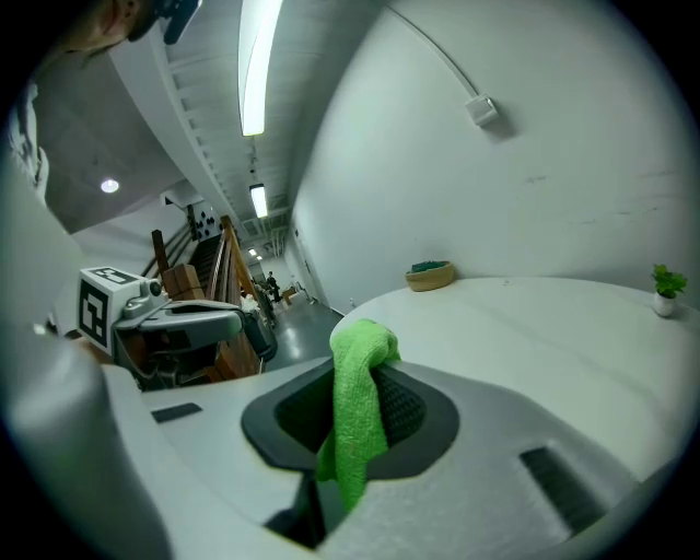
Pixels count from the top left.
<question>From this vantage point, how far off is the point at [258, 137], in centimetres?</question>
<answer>about 140 cm</answer>
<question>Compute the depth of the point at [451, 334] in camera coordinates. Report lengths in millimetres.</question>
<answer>about 371 mm</answer>
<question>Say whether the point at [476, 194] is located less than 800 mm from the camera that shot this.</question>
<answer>yes</answer>
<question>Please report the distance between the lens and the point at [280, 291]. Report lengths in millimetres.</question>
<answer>about 4481 mm</answer>
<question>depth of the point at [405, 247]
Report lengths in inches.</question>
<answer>about 37 in</answer>
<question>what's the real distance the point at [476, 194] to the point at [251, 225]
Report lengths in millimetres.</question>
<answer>about 4320 mm</answer>
